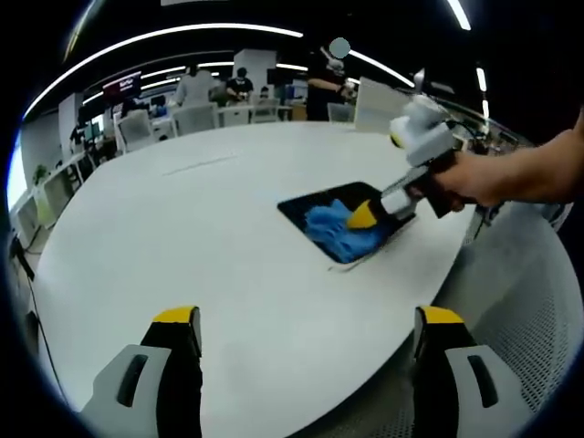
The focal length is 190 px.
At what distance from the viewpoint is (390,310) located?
180 millimetres

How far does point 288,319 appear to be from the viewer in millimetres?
169

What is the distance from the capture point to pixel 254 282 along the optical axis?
7.92 inches

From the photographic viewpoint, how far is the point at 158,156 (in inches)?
21.90

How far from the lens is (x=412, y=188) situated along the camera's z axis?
190mm

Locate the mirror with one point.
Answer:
[310, 205]

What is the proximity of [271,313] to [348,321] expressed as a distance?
3.00 inches

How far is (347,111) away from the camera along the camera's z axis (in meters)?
1.447

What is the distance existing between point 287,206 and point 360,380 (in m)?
0.267

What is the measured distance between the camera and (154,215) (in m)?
0.276

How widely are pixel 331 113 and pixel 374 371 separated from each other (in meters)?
1.690

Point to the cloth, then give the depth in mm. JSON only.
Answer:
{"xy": [336, 230], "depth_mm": 258}

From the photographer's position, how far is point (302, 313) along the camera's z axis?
0.176m

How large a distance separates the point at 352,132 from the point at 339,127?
16.4 centimetres

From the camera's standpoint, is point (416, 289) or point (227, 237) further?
point (227, 237)

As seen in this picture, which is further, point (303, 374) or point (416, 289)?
point (416, 289)

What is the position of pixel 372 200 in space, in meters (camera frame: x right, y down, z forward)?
(0.088, -0.028, 0.231)

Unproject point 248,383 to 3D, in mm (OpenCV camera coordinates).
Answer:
(-44, 133, 114)

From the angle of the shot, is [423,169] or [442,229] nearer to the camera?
[423,169]

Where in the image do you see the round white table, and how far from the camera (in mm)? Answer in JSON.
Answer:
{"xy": [182, 228], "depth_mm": 259}
